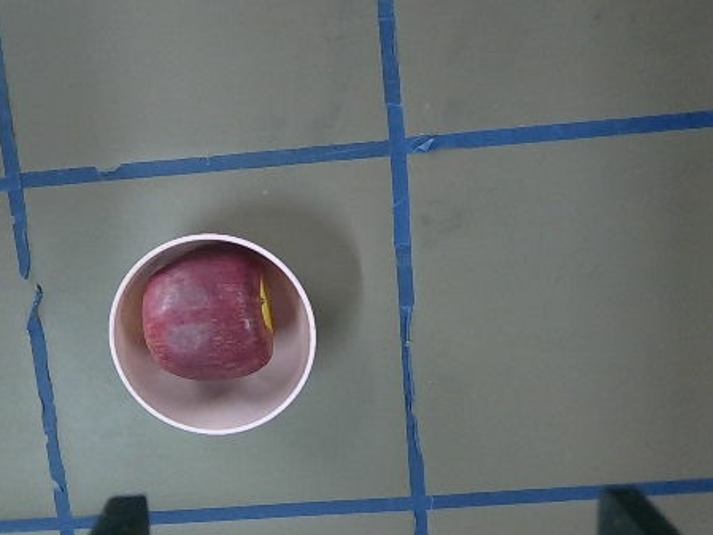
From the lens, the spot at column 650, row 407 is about 491 mm away.
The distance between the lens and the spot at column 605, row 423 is 494 mm.
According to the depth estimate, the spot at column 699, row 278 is 474 mm from the camera.
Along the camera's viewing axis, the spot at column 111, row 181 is 457 mm out.
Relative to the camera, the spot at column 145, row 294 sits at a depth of 410 mm.
